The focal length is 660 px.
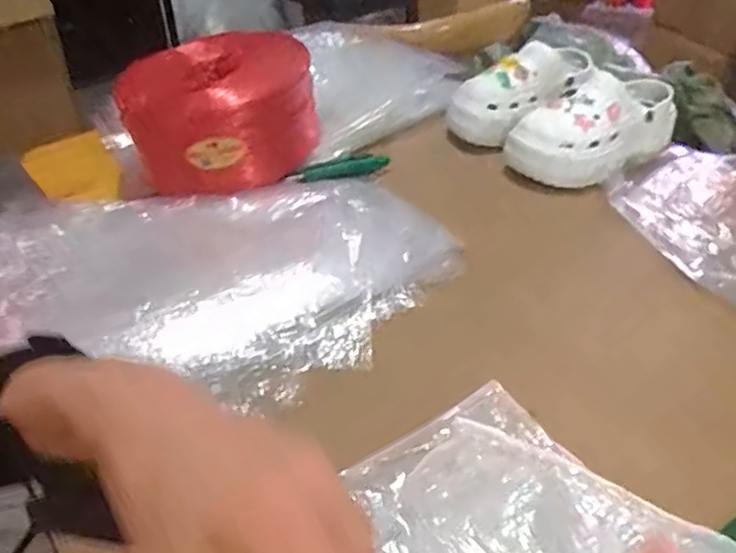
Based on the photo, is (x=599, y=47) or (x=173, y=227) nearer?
(x=173, y=227)

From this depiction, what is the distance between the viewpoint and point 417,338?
683 millimetres

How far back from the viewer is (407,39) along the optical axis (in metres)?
1.160

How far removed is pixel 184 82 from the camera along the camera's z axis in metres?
0.832

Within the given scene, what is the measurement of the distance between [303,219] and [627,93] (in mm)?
490

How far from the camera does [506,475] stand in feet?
1.763

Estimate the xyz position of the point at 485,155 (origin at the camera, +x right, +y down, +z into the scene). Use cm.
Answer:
(17.0, -17.4, 94.9)

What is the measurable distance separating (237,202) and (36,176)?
44.4 cm

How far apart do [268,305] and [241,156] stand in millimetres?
251

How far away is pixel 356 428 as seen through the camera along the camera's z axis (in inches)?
25.17

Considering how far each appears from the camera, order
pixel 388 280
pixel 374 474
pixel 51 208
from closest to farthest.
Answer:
pixel 374 474 → pixel 388 280 → pixel 51 208

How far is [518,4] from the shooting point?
1326 mm

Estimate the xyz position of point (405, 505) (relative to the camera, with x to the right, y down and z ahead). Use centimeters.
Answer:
(3.0, 18.0, 51.9)

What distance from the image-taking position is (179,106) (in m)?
0.849

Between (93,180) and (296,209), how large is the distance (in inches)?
17.47

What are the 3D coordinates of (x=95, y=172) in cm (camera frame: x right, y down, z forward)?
(-42.7, -16.3, 103.3)

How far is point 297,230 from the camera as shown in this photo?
2.447 ft

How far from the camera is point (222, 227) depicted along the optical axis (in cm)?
76.4

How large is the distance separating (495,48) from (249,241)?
731 mm

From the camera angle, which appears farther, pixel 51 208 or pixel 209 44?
pixel 209 44

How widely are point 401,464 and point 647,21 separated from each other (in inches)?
87.94

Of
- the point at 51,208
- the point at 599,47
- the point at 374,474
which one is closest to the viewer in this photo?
the point at 374,474
